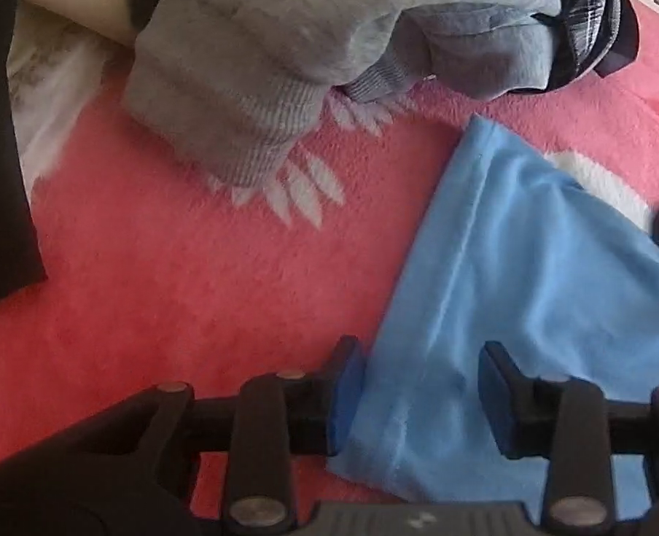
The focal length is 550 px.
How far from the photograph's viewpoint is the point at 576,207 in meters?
0.228

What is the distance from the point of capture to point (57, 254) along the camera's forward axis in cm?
15.8

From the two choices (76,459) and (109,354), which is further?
(109,354)

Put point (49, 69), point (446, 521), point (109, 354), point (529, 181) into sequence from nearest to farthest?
1. point (446, 521)
2. point (109, 354)
3. point (49, 69)
4. point (529, 181)

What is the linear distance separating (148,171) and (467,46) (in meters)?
0.139

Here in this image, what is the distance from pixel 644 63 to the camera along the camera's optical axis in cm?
38.9

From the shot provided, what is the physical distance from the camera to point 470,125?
228 millimetres

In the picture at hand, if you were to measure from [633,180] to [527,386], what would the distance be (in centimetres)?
21.3

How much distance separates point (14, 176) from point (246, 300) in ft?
0.265

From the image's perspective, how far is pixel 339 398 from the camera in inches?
4.23

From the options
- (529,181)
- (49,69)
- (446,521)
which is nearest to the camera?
(446,521)

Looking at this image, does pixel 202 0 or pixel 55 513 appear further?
pixel 202 0

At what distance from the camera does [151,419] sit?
8.8 centimetres

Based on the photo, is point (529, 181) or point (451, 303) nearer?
point (451, 303)

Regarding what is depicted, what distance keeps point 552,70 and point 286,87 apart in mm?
149

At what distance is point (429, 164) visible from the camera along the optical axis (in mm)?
227

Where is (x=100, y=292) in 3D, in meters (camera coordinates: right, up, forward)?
(-0.070, -0.008, 0.155)

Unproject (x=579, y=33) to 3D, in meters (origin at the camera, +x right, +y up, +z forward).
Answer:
(0.110, 0.106, 0.211)

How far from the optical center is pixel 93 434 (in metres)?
0.082

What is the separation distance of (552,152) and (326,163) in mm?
124

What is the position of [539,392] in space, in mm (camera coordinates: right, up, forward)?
(41, -26, 102)

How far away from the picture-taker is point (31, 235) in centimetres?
14.4

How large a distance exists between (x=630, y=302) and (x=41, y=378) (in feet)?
0.713
